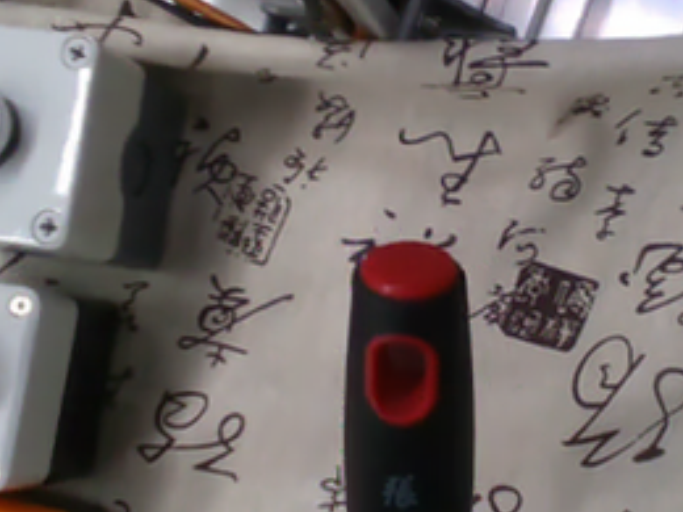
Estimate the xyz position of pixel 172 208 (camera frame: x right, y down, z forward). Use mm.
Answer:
(-68, -19, 484)

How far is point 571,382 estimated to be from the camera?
1.424ft

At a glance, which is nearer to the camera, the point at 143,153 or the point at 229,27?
the point at 143,153

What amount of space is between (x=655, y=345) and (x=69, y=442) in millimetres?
224

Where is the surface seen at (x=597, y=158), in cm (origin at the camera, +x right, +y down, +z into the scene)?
(9.7, -3.7, 44.4)

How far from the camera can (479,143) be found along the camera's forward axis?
457 millimetres

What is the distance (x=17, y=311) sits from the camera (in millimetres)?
425

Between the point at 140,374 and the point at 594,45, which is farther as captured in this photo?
the point at 140,374

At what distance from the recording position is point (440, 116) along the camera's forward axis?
0.463 metres

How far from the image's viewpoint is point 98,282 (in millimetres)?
487

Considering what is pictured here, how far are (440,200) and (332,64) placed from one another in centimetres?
6.7

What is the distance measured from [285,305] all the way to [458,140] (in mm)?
94

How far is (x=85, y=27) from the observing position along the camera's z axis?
45.5cm

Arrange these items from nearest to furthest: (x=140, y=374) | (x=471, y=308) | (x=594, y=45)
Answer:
(x=594, y=45), (x=471, y=308), (x=140, y=374)

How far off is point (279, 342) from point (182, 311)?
1.69 inches

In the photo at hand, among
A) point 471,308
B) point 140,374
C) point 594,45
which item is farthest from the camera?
point 140,374

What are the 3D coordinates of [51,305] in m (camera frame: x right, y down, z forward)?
(-0.103, 0.018, 0.434)

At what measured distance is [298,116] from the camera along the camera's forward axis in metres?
0.477

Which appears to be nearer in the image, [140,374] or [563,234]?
[563,234]

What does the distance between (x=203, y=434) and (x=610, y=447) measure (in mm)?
157

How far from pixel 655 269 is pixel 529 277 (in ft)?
0.154

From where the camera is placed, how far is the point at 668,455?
16.80 inches

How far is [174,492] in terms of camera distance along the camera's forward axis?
18.48 inches
